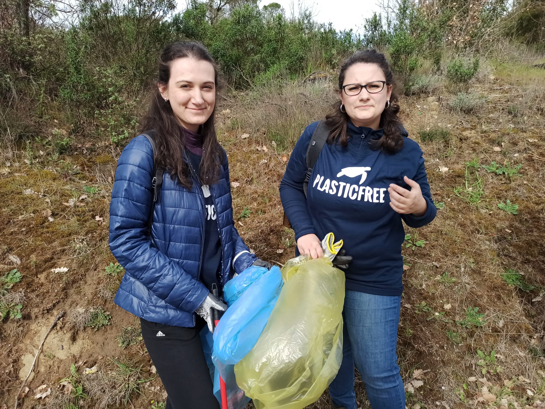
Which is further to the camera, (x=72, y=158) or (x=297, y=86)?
(x=297, y=86)

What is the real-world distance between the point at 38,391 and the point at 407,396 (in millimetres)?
2985

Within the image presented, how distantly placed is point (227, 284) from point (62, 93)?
16.9ft

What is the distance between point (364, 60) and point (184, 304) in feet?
5.31

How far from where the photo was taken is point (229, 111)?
21.8ft

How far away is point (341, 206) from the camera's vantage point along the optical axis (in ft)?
5.79

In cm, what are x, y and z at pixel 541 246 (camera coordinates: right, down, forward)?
(315, 49, 375)

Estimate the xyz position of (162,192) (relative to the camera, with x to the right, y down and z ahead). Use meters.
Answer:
(-0.54, -0.06, 1.58)

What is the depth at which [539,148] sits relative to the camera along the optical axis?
511cm

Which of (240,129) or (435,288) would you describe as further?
(240,129)

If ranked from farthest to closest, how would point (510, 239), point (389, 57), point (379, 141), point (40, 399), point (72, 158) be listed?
point (389, 57), point (72, 158), point (510, 239), point (40, 399), point (379, 141)

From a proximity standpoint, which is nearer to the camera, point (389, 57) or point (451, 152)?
point (451, 152)

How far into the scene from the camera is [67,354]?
2770mm

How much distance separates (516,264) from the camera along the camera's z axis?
3.61 meters

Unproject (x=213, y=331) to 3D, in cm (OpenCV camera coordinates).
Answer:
(-30, 64, 162)

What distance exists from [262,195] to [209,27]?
5.70 metres

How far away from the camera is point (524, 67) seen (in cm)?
796

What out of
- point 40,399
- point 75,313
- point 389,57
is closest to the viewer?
point 40,399

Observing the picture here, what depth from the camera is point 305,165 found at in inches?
79.0

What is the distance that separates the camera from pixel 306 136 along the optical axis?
198 centimetres

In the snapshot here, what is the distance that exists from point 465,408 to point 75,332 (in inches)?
133

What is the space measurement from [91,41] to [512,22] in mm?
13203

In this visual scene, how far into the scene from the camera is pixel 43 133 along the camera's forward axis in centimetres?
502
